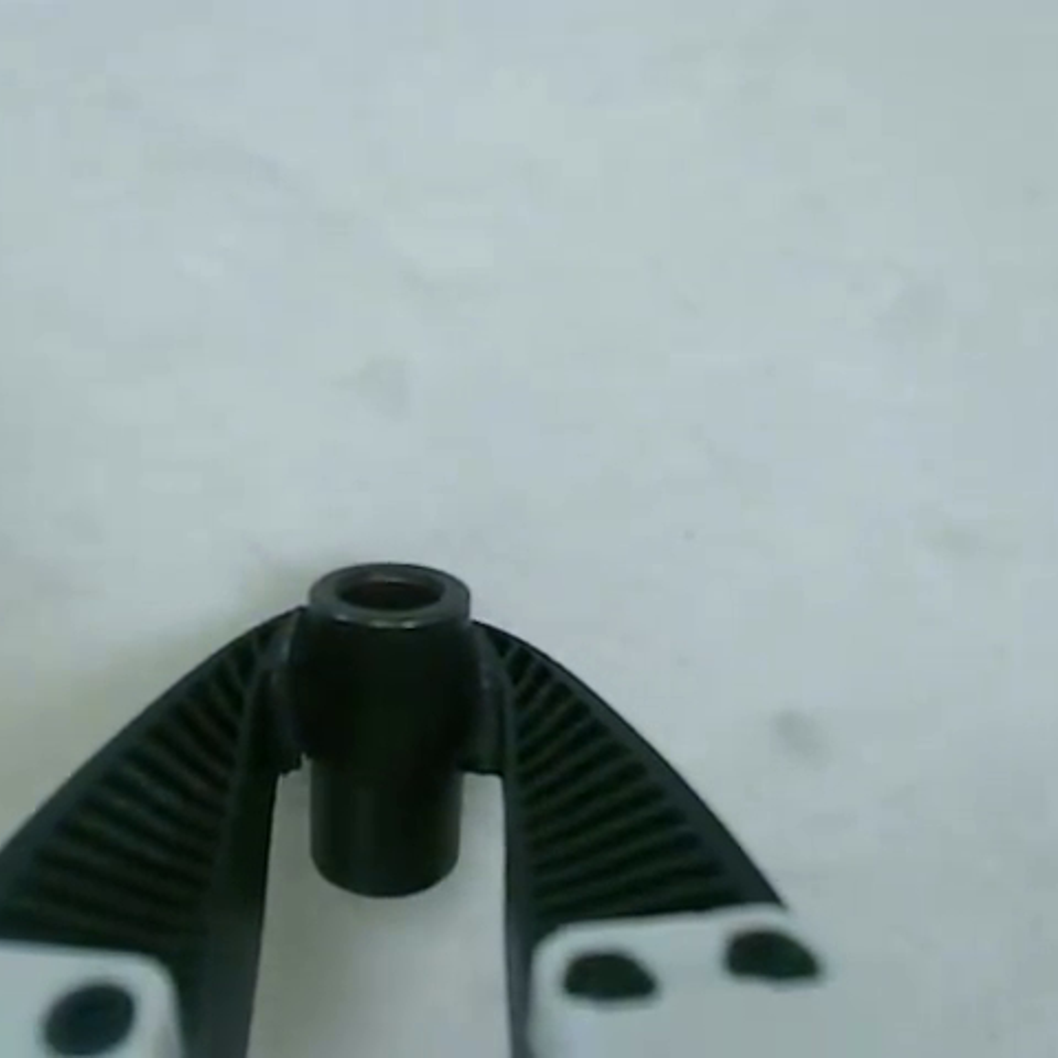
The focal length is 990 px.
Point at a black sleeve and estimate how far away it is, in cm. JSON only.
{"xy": [382, 772], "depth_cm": 11.7}
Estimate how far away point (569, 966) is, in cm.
7.7
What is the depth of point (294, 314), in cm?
13.4
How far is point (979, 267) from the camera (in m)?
0.13
